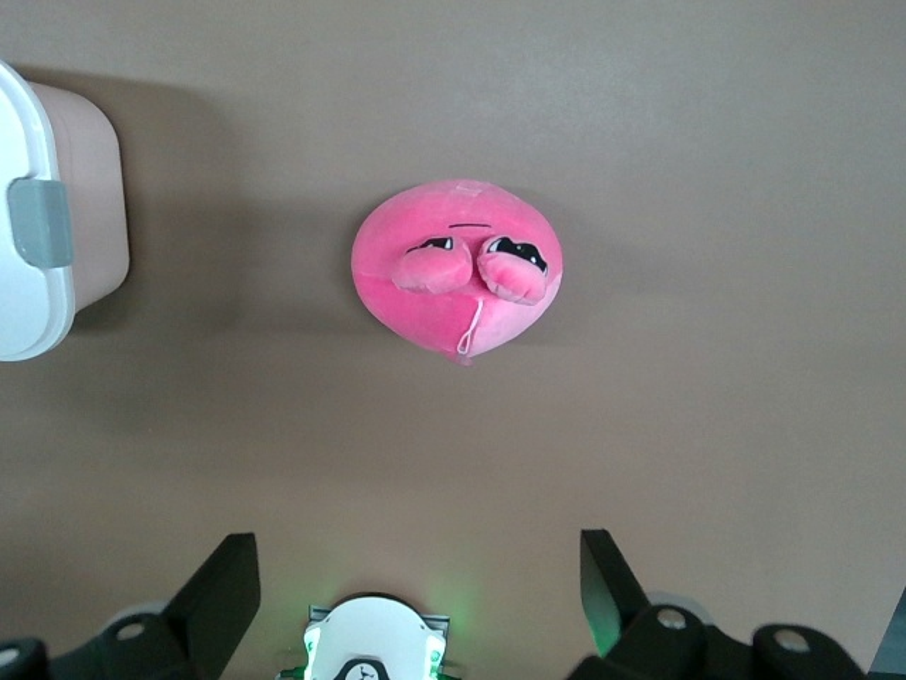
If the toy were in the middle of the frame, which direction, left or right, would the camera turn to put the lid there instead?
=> left
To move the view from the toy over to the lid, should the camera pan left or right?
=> left
